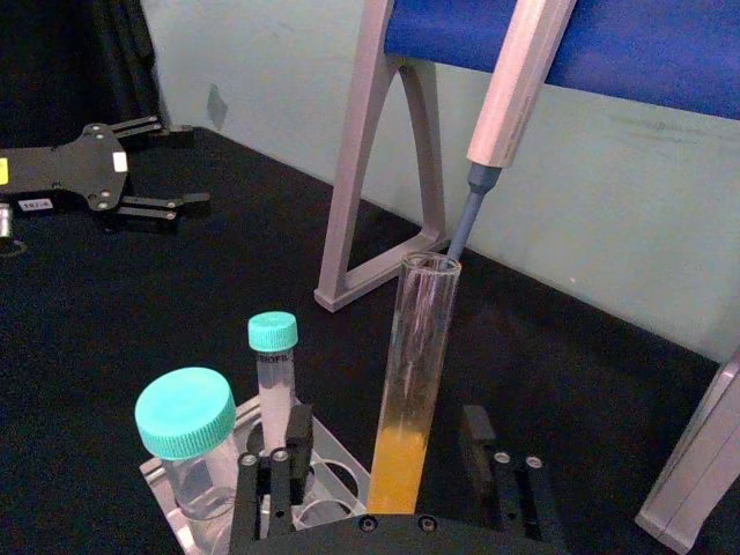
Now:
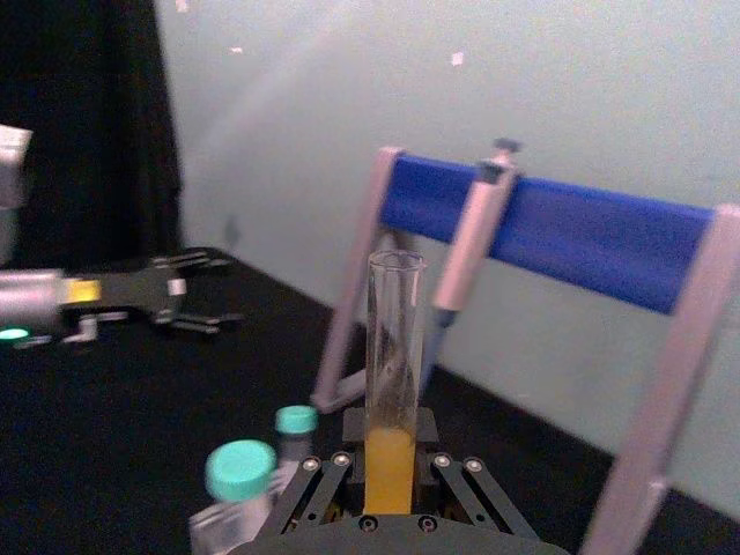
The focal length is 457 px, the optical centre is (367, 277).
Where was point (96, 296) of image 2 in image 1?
[6, 179]
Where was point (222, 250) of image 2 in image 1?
[209, 128]
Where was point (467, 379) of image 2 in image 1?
[502, 263]
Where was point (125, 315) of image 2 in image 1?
[52, 202]
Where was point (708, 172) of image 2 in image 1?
out of view
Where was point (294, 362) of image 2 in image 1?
[293, 252]
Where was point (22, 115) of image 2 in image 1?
out of view
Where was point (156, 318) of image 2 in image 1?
[96, 204]
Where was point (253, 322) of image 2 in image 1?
[245, 207]
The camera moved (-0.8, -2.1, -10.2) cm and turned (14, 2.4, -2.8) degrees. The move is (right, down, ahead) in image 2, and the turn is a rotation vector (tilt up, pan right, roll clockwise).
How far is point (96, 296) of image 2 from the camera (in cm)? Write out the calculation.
Same point in image 1: (6, 179)
Lens distortion: small
With the camera's turn undone = (6, 179) rotated by (-14, -2.4, 2.8) degrees = (-13, 273)
Shift in x = -13 − 96 = -109 px
Pixels from centre = -13 − 367 = -380 px
Depth = (focal length × move right − pixels from centre × move ahead) / shift = (457 × (-0.8) − (-380) × (-10.2)) / (-109) = (-365.6 − 3876) / (-109) = -4241.6 / (-109) = 38.9 cm
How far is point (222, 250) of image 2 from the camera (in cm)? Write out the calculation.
Same point in image 1: (209, 128)
Lens distortion: small
With the camera's turn undone = (209, 128) rotated by (-14, -2.4, 2.8) degrees = (200, 236)
Shift in x = 200 − 222 = -22 px
Pixels from centre = 200 − 367 = -167 px
Depth = (focal length × move right − pixels from centre × move ahead) / shift = (457 × (-0.8) − (-167) × (-10.2)) / (-22) = (-365.6 − 1703.4) / (-22) = -2069 / (-22) = 94.0 cm
